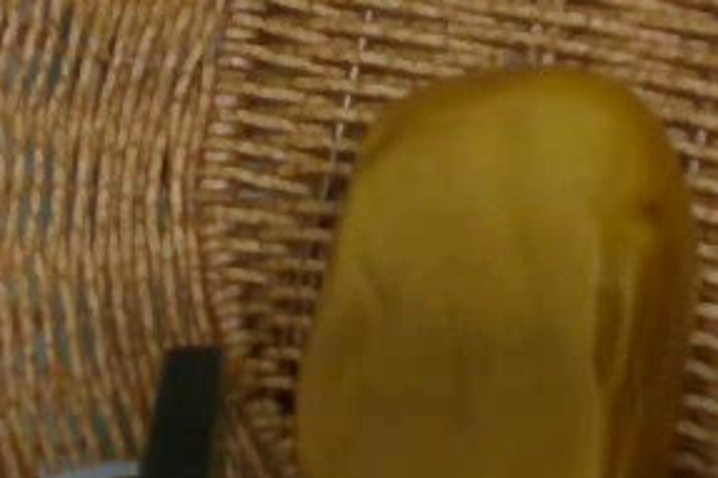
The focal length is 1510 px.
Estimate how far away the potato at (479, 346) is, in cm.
22.4
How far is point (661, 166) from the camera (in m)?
0.221
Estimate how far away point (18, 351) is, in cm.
25.8
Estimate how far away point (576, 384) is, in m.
0.210
